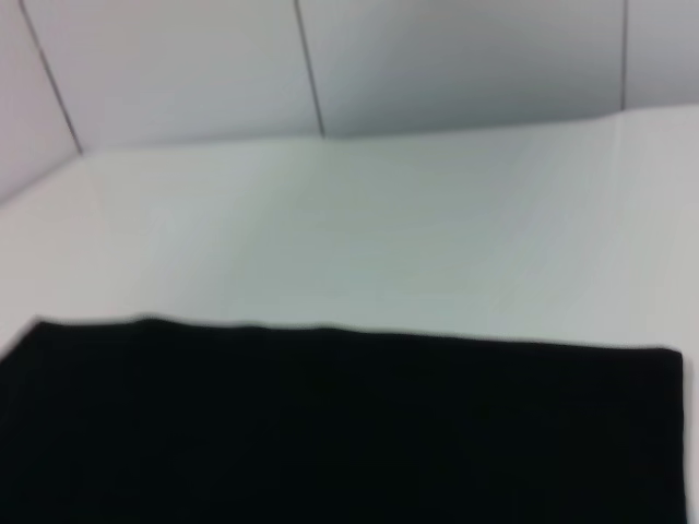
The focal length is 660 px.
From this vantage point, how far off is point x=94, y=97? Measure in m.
approximately 1.001 m
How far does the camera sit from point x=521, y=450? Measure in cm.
approximately 37.8 cm
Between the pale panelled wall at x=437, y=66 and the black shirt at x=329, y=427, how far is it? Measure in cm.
approximately 57.2 cm
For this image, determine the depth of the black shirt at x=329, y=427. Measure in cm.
approximately 42.4 cm
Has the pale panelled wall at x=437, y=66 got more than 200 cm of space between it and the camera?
nope
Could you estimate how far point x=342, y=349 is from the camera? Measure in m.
approximately 0.493 m
